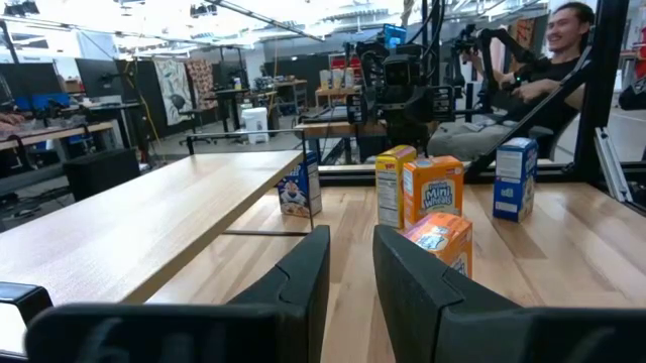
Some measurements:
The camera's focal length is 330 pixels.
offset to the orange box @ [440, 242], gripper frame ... Right 0.080 metres, down 0.074 metres, forward 0.128 metres.
